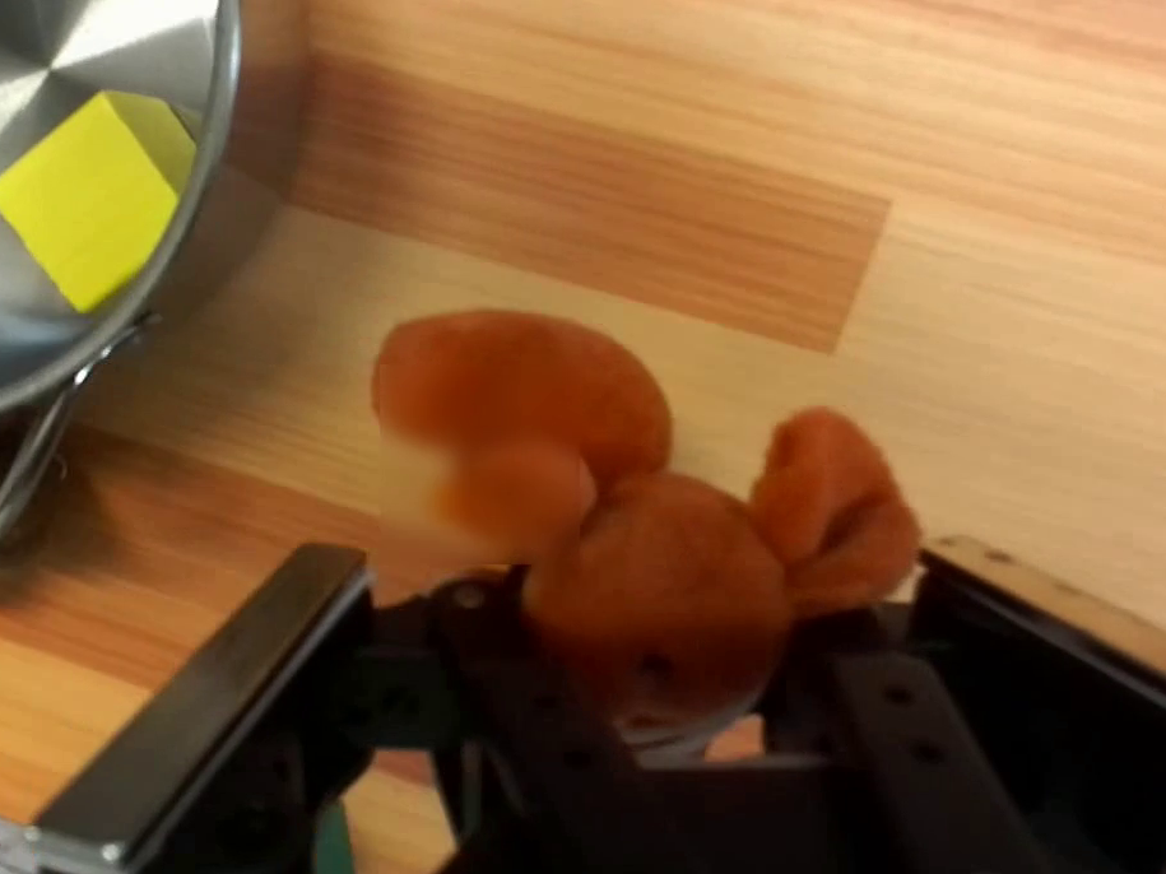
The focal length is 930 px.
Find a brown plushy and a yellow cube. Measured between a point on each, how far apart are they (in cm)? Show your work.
Brown plushy: at (665, 570), depth ≈ 11.9 cm
Yellow cube: at (91, 203), depth ≈ 18.3 cm
Offset across the image ≈ 11.7 cm
Depth offset = 18.3 - 11.9 = 6.4 cm
Distance = √(offset across the image² + depth offset²) = √(11.7² + 6.4²) = 13.3 cm
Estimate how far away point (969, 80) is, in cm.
17.8
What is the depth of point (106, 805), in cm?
8.1
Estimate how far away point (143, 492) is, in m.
0.231
